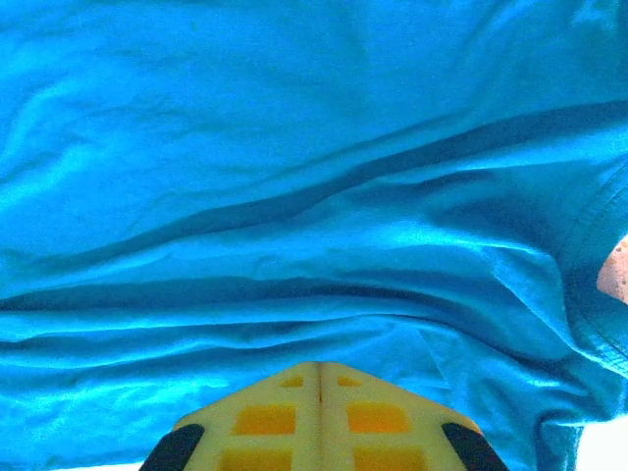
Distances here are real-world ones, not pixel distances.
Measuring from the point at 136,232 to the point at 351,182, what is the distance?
0.15 m

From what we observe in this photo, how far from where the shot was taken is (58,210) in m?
0.27

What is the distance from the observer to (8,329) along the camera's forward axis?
0.30 metres

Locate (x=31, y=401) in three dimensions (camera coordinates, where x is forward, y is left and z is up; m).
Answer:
(0.311, 0.232, -0.133)

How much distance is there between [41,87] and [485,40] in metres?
0.27

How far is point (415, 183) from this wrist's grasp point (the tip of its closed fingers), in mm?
122

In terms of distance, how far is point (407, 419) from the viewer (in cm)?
6.7

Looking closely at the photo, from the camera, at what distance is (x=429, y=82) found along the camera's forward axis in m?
0.19

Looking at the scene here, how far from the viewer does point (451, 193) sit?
0.18 meters

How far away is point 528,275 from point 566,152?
2.19 inches

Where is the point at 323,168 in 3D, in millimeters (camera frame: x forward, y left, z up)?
(210, -4, 39)

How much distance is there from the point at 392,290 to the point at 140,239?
0.17m

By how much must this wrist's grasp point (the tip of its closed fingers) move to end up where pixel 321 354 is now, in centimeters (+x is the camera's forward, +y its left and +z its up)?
(13.3, -0.2, -3.3)

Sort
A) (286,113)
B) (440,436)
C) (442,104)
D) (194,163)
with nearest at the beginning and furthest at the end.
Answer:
(440,436), (442,104), (286,113), (194,163)

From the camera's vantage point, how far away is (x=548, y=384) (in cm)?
18.3

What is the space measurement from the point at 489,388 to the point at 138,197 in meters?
0.24

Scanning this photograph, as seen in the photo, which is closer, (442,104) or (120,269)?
(442,104)

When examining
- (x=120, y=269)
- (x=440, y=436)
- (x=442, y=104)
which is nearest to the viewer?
(x=440, y=436)

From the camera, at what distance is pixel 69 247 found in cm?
27.4

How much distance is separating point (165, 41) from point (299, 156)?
0.354 feet

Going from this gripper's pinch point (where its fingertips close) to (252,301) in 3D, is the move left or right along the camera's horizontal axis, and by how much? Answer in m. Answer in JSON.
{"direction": "left", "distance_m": 0.039}

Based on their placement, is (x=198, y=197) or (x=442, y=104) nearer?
(x=442, y=104)

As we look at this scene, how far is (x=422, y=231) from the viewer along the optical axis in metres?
0.18

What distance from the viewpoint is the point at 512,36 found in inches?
6.82

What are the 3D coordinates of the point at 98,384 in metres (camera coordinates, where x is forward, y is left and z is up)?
(0.278, 0.158, -0.106)

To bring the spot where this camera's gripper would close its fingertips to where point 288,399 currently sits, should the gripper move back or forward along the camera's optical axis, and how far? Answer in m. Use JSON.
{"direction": "back", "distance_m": 0.021}

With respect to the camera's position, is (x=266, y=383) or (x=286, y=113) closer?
(x=266, y=383)
